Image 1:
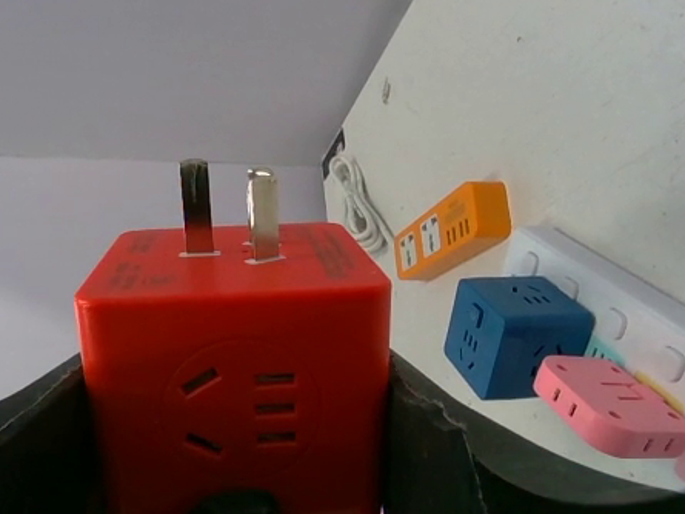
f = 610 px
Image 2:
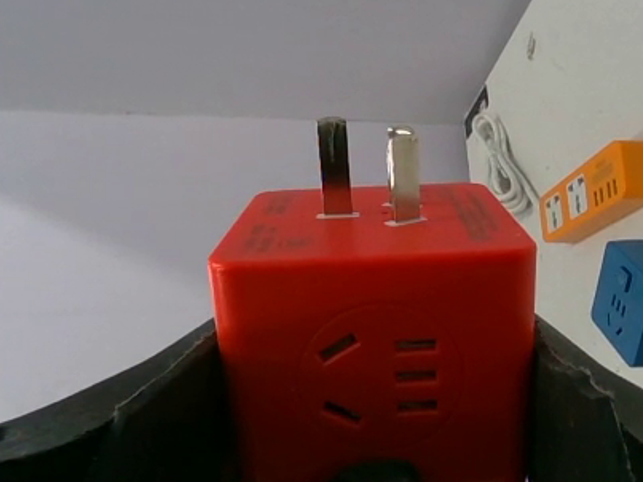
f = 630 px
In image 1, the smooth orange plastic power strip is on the right.
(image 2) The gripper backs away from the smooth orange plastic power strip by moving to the left.
